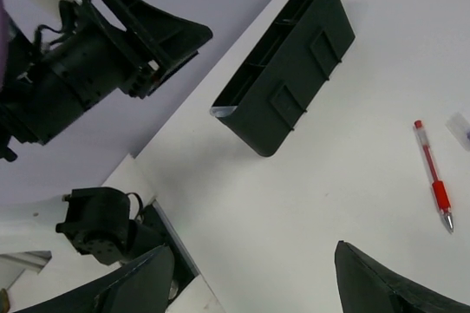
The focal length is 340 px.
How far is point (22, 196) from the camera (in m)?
0.674
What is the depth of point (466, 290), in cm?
29.1
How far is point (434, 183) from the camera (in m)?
0.339
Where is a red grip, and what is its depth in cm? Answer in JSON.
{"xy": [441, 198], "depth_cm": 33.0}
